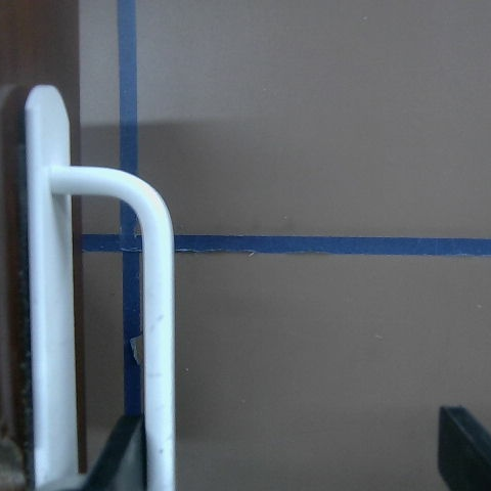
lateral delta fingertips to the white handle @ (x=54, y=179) 6.1 cm left
